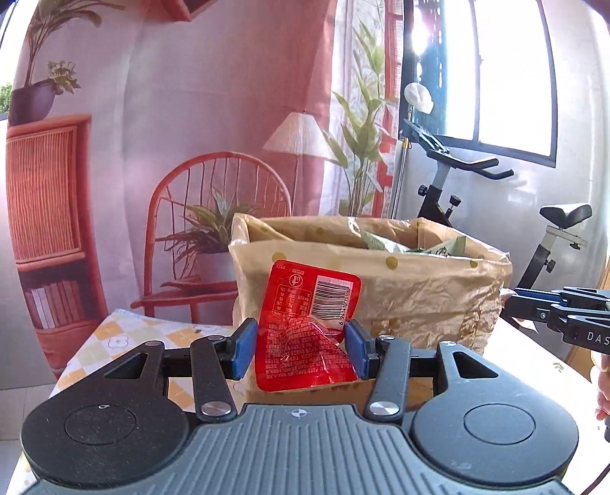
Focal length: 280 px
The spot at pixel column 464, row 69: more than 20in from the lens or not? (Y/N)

Y

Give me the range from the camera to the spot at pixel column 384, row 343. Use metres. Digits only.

0.100

